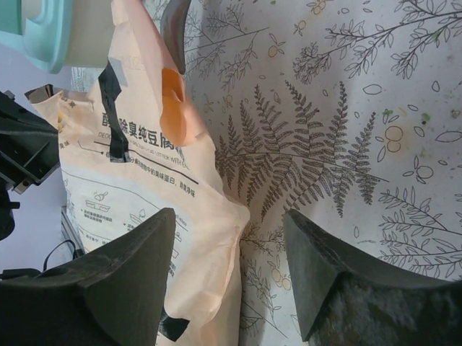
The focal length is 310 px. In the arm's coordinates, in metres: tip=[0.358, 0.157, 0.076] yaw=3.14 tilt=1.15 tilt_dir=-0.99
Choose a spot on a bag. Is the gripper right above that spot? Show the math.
Bag: pixel (131, 181)
Spot straight below the gripper: (320, 204)
Error right in the image ≈ -0.124 m
Error up in the image ≈ 0.014 m
Image right, in the arm's axes = (cos(yaw), sin(yaw)) = (cos(3.14), sin(3.14)) = (-1.000, 0.002)
Image up, in the arm's axes = (-sin(yaw), cos(yaw)) = (-0.002, -1.000)
Move = error right × image right + error up × image up = -0.124 × (-1.000, 0.002) + 0.014 × (-0.002, -1.000) = (0.124, -0.014) m
Goal = tip + move = (0.358, 0.157) + (0.124, -0.014) = (0.482, 0.143) m
Length of the move = √(0.124² + (-0.014)²) = 0.125 m
Lined up (within 0.02 m)? 0.125 ≥ 0.02, so no
